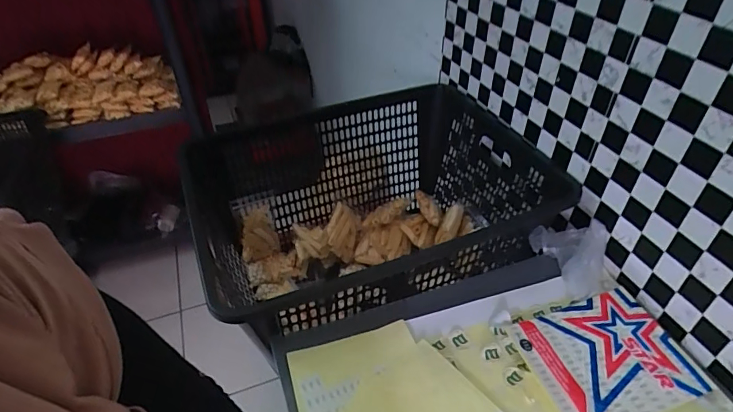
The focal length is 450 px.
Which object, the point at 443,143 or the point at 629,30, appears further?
the point at 443,143

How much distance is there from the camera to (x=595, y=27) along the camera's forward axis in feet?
1.977

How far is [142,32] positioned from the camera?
1.227 m

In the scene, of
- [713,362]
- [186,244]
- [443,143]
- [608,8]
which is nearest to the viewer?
[713,362]

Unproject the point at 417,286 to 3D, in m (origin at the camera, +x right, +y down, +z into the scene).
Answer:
(0.075, 0.117, 0.655)

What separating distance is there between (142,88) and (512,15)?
103.3cm

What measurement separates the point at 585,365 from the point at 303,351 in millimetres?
353

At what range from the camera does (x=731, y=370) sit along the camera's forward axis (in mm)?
530

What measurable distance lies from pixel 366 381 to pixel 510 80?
58.2 centimetres

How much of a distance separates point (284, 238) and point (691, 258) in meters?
0.703

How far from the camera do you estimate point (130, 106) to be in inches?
52.34

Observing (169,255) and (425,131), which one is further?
(169,255)

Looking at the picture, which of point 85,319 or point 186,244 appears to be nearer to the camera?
point 85,319

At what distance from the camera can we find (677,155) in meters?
0.538

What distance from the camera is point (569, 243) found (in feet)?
2.230

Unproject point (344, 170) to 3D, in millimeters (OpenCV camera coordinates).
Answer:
(-47, -76, 944)

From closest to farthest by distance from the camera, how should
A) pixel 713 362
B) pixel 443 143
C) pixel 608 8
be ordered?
pixel 713 362 < pixel 608 8 < pixel 443 143

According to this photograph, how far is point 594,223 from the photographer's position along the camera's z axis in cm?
66.8

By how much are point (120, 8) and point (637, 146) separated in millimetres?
1244

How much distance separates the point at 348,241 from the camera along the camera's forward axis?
3.173ft

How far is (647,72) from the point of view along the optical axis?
561mm

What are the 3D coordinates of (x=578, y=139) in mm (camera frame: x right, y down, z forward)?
(323, -101, 682)

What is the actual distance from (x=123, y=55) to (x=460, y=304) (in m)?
1.186
